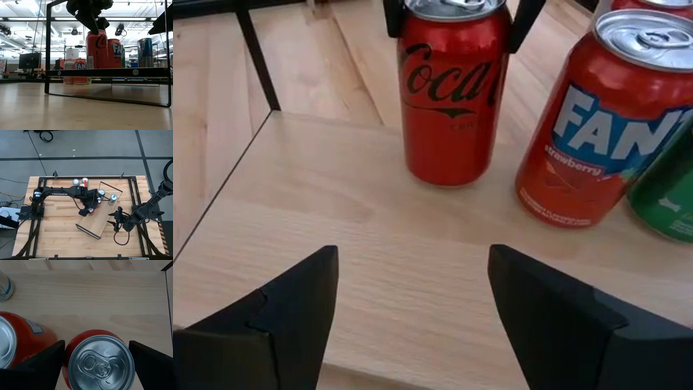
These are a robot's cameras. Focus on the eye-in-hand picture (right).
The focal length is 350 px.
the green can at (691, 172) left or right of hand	Right.
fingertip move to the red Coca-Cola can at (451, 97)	Right: 2.6 centimetres, up: 3.9 centimetres, forward: 10.9 centimetres.
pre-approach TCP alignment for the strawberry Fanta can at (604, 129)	Right: 9.7 centimetres, up: 2.7 centimetres.
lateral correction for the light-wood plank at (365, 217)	Left.
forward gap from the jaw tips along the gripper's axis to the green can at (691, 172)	9.5 centimetres.
